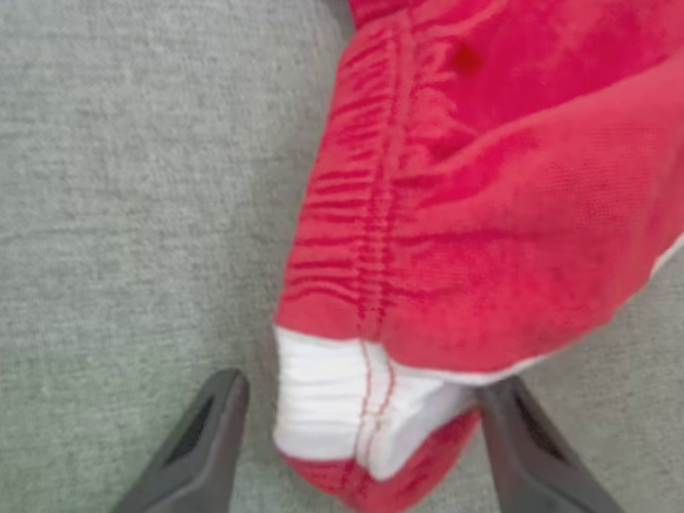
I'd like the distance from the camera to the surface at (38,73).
4.4 inches

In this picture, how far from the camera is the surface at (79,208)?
4.1 inches

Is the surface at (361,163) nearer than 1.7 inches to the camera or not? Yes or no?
No

